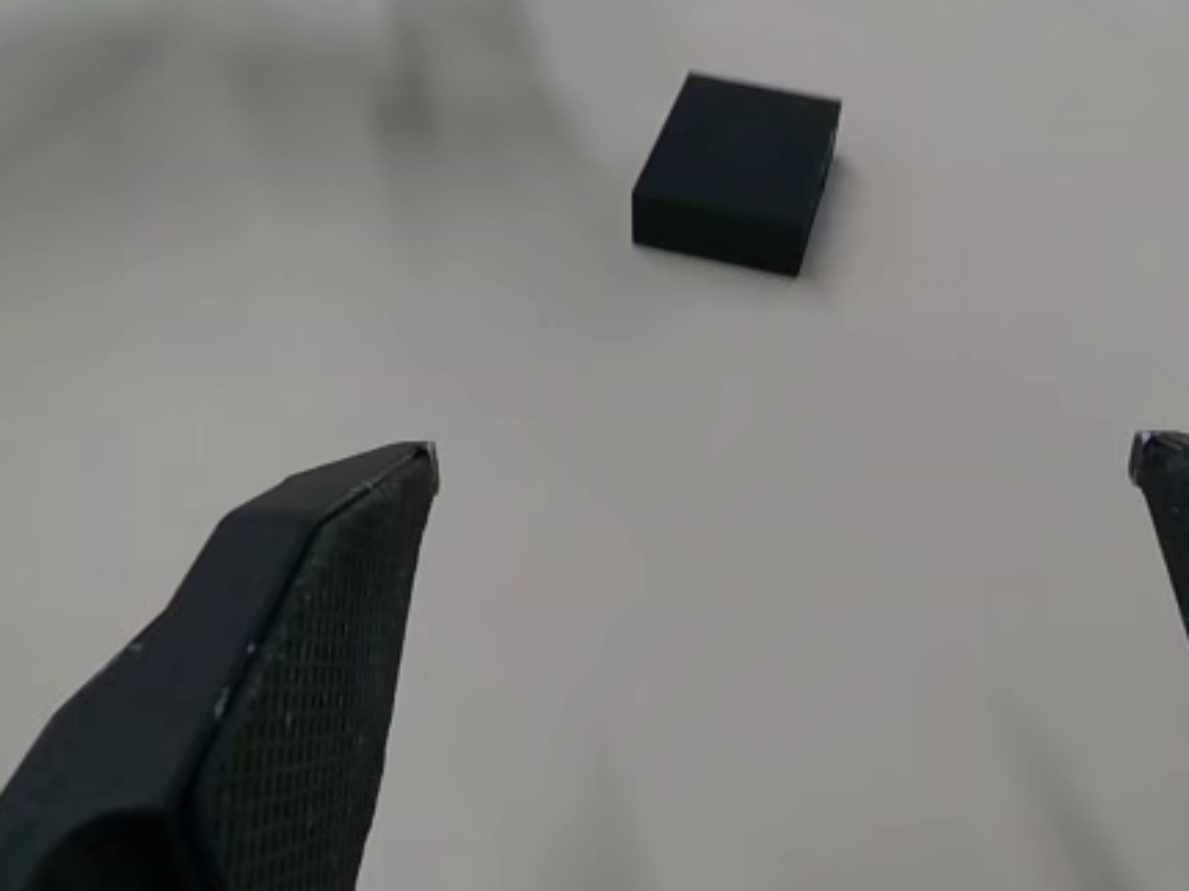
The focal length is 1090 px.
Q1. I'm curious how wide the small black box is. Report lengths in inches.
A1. approx. 1.7 in

